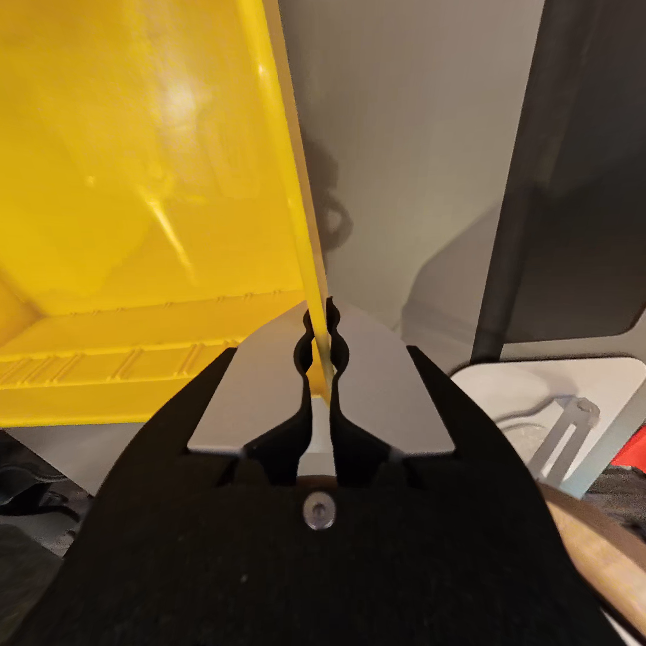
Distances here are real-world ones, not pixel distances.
How far from pixel (394, 297) is pixel (46, 120)? -> ~9.4 in
What's the distance from my viewpoint to pixel (502, 185)? -> 6.5 in, roughly.
What's nearer the camera in this picture, pixel (394, 297) or pixel (8, 551)? -> It's pixel (394, 297).
What distance is pixel (46, 120) from the camera at? -> I'd say 6.0 in.
